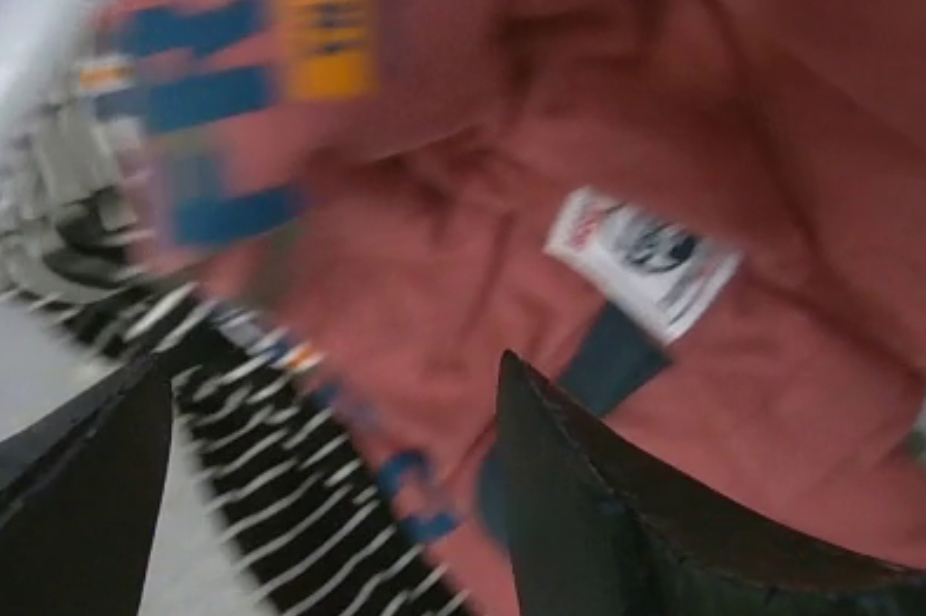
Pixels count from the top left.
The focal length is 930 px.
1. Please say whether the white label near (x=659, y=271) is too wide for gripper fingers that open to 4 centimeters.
no
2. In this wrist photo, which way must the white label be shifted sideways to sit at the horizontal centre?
left
